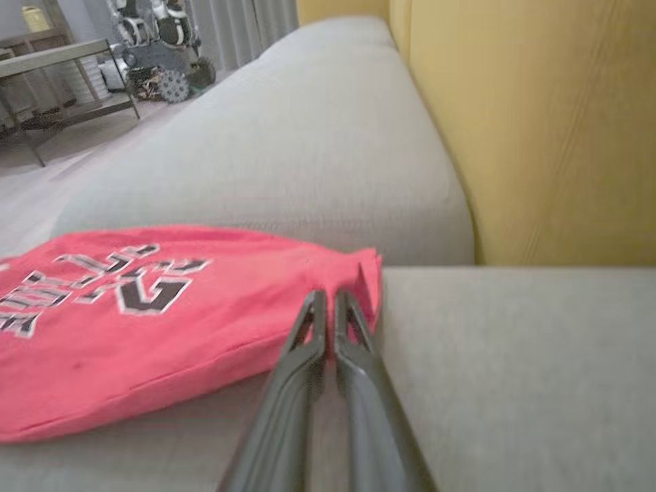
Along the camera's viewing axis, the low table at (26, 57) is 1564 millimetres out.
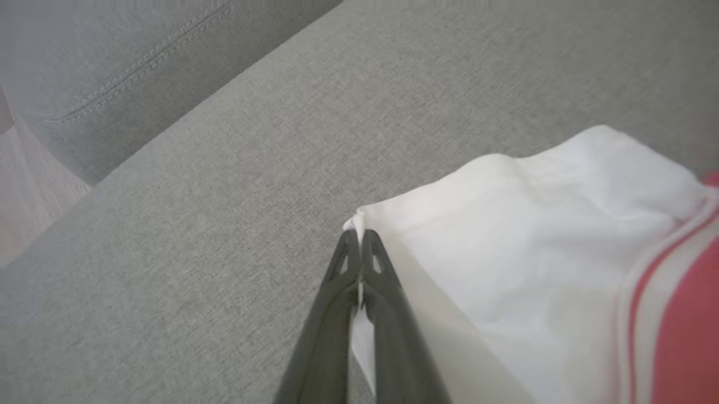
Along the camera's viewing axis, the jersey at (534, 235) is 111 millimetres out.
